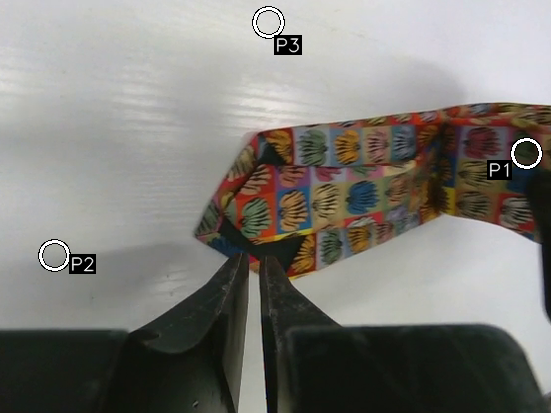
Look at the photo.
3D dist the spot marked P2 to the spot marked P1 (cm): 22
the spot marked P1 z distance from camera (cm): 20
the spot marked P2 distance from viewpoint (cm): 14
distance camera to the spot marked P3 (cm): 17
